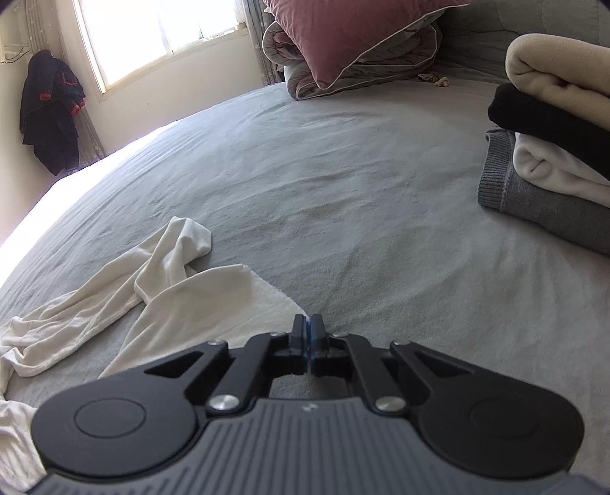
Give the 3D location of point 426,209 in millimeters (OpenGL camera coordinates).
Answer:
(97, 35, -215)

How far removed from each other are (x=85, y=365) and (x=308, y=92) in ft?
2.520

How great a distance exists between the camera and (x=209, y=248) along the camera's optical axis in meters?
0.243

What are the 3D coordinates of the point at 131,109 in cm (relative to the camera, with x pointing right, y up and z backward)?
(-150.3, 123.7, -184.9)

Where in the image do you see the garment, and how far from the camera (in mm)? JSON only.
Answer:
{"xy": [183, 301], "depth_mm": 194}

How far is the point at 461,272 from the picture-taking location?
0.161m

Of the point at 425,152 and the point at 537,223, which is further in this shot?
the point at 425,152

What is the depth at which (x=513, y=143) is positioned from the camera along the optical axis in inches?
7.55

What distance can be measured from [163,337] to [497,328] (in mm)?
202

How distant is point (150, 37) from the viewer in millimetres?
1599

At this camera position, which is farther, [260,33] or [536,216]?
[260,33]

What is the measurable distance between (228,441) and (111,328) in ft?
0.731

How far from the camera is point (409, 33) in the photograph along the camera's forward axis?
0.507m

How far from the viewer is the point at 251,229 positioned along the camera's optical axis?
0.253 meters

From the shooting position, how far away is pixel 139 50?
163.6 centimetres

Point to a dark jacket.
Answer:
(50, 114)

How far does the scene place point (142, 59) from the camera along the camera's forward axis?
169.9cm

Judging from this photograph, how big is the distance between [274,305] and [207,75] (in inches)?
92.56

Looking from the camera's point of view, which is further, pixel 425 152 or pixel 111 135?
pixel 111 135
